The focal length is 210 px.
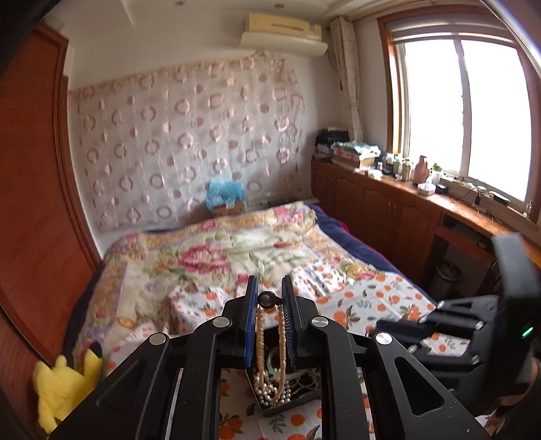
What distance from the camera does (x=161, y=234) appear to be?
1.241 meters

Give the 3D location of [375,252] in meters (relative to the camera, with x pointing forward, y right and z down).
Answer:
(1.002, 0.557, 0.117)

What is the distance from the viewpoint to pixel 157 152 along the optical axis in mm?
1595

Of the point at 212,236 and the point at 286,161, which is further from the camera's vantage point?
the point at 286,161

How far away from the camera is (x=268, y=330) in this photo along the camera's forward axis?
0.297 meters

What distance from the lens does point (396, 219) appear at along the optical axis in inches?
52.19

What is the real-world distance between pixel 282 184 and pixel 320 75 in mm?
1344

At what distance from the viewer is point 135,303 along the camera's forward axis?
71.6cm

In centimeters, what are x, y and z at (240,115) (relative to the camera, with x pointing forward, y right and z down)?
(174.1, -28.1, -107.9)

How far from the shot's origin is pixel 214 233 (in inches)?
50.02

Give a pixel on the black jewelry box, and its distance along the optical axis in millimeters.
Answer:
[287,404], 191 millimeters

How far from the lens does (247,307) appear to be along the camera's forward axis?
0.088m

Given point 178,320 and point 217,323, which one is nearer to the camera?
point 217,323

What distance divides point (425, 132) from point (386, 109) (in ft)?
1.401

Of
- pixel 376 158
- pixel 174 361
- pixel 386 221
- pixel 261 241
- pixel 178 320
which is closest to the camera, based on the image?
pixel 174 361

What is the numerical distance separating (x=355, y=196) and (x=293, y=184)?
73.3cm

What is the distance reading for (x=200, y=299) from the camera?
70.3 cm

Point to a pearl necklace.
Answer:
(271,379)

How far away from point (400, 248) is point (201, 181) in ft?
6.008
